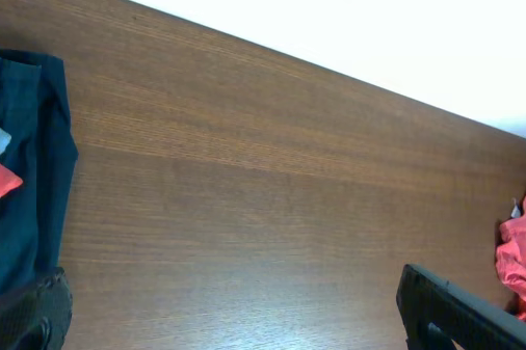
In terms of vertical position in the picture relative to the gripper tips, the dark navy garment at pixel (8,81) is further up.
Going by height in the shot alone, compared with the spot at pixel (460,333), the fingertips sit higher.
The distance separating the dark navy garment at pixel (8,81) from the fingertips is 23 cm.
